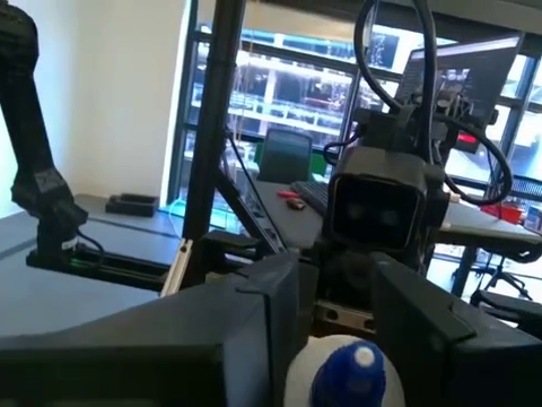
Report the depth value at the spot at pixel (169, 190).
1) 0.79 m
2) 1.35 m
3) 2.30 m
4) 3.91 m

4)

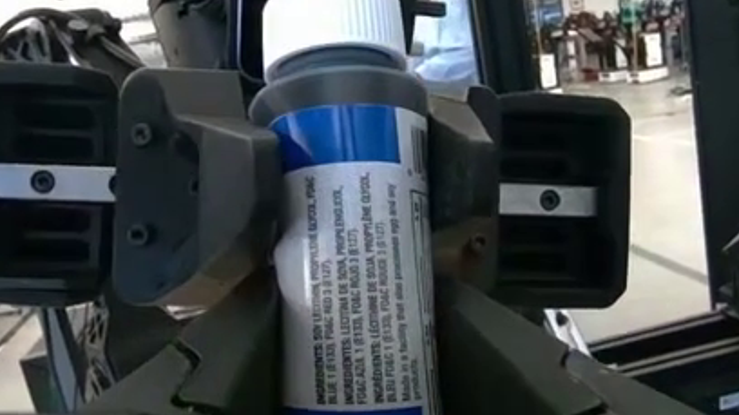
Report the depth value at the food coloring bottle at (350, 269).
1) 0.21 m
2) 0.33 m
3) 0.09 m
4) 0.14 m

3)

